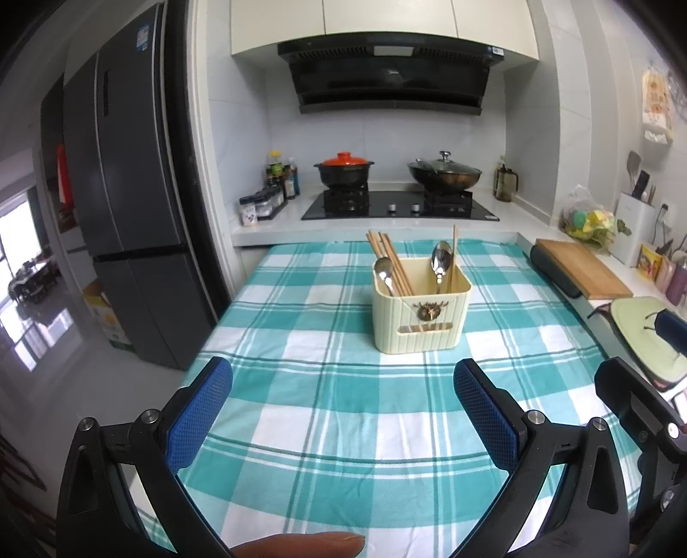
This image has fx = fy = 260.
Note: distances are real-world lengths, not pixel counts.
Question: distance between pixel [397, 438] and pixel [201, 470]? Reply in plain English.
Answer: It's about 0.283 m.

Question: For the log: distance between pixel [153, 200] and pixel [518, 124]? Reply in plain English.
Answer: 1.635 m

Question: Could you estimate how far pixel [311, 251] is from the camera? Reply in plain English.
Answer: Its depth is about 0.833 m.

Question: Pixel [153, 200]: more than 0.32 m from the lens or not?
Answer: Yes

Question: pixel [201, 470] or pixel [518, 124] nearer to camera
Reply in plain English.
Answer: Pixel [201, 470] is closer.

